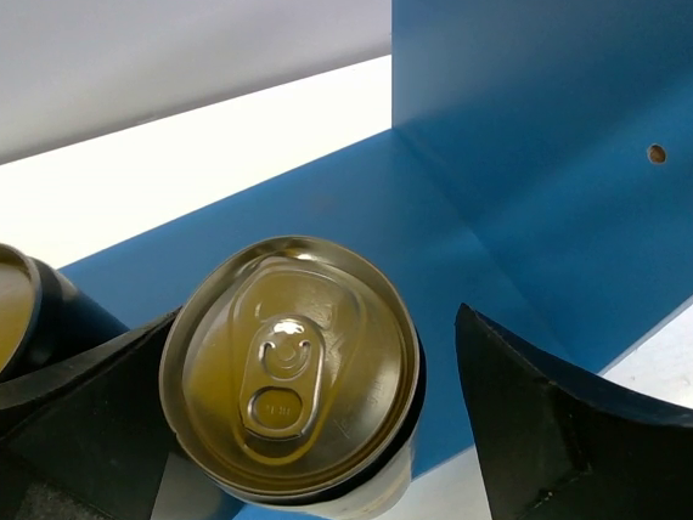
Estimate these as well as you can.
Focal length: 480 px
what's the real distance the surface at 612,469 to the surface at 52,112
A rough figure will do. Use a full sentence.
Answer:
Taking depth into account, the surface at 612,469 and the surface at 52,112 are 0.38 meters apart.
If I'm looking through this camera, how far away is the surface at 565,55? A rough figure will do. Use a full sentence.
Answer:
The z-distance from the camera to the surface at 565,55 is 0.16 meters.
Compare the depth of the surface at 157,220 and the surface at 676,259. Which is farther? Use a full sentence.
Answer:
In terms of distance to the camera, between the surface at 157,220 and the surface at 676,259 the larger belongs to the surface at 157,220.
